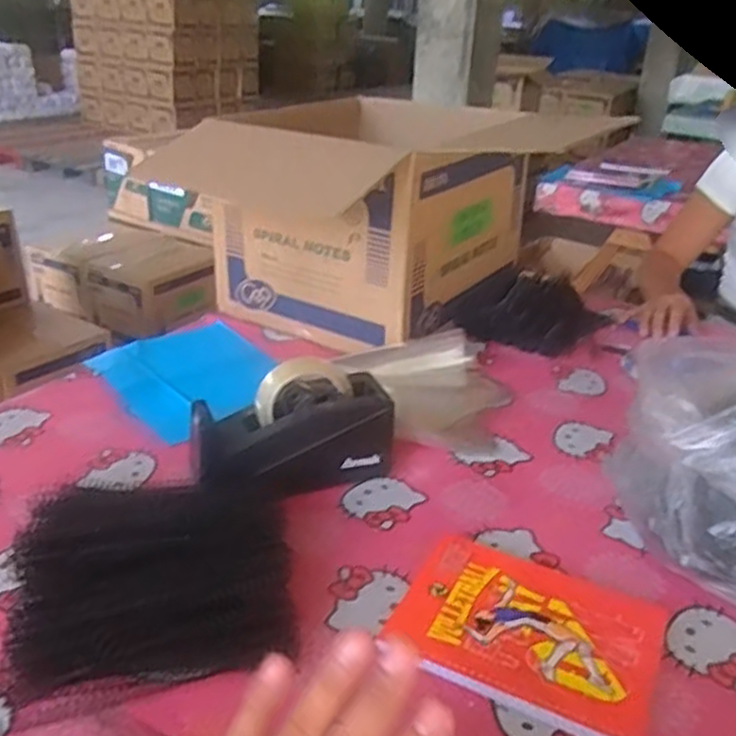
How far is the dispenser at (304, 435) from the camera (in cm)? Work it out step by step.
Endpoints: (190, 426), (394, 426)
Actual span ≈ 20.6 cm
Apparent span = 394 - 190 = 204 px
Focal length ≈ 730 px
Distance = focal length × actual span / apparent span = 730 × 20.6 / 204 = 73.7 cm
